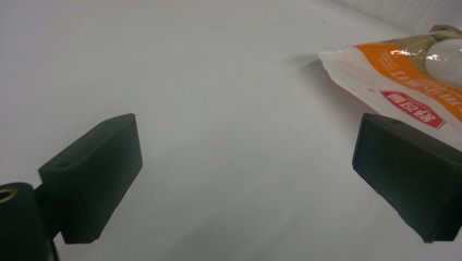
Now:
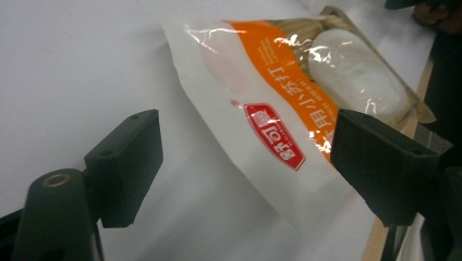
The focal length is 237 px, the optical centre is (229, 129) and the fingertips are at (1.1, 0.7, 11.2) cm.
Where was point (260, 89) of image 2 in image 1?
[388, 84]
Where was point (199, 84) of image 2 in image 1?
[343, 80]
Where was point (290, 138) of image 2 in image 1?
[428, 107]
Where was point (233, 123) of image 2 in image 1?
[376, 100]
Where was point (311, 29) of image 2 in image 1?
[423, 42]
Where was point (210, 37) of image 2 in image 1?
[341, 55]
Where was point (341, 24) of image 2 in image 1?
[454, 35]
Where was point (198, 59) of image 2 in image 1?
[337, 68]
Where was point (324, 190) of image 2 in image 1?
out of view
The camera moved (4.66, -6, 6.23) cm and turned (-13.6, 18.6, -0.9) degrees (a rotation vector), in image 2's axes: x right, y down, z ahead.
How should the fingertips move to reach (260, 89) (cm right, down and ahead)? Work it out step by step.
In image 1: (388, 84)
Lens distortion: small
Corrected for the turn = (388, 84) rotated by (13.6, -18.6, 0.9) degrees = (301, 35)
Disparity in y = 35 - 89 = -54 px
Pixels from centre = 35 - 129 = -94 px
Depth = (focal length · move down - pixels from centre · move ahead) / disparity = (237 · (-6) - (-94) · 6.23) / (-54) = (-1422 - (-585.62)) / (-54) = -836.38 / (-54) = 15.5 cm
Right of the camera = (x - centre x) · depth / focal length = (260 - 229) · 15.5 / 237 = 2.0 cm
Down from the camera = (y - centre y) · depth / focal length = (89 - 129) · 15.5 / 237 = -2.6 cm
Offset = (right, down, depth) - fingertips = (2.0, -2.6, 15.5) - (1.1, 0.7, 11.2) = (0.9, -3.3, 4.3) cm
Would the fingertips close on that exact spot? no
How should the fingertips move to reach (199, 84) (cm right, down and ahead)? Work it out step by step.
In image 1: (343, 80)
Lens distortion: small
Corrected for the turn = (343, 80) rotated by (13.6, -18.6, 0.9) degrees = (264, 26)
Disparity in x = 264 - 199 = 65 px
Pixels from centre = 264 - 229 = 35 px
Depth = (focal length · move right - pixels from centre · move ahead) / disparity = (237 · 4.66 - 35 · 6.23) / 65 = (1104.42 - 218.05) / 65 = 886.37 / 65 = 13.6 cm
Right of the camera = (x - centre x) · depth / focal length = (199 - 229) · 13.6 / 237 = -1.7 cm
Down from the camera = (y - centre y) · depth / focal length = (84 - 129) · 13.6 / 237 = -2.6 cm
Offset = (right, down, depth) - fingertips = (-1.7, -2.6, 13.6) - (1.1, 0.7, 11.2) = (-2.8, -3.3, 2.4) cm
Would the fingertips close on that exact spot? no
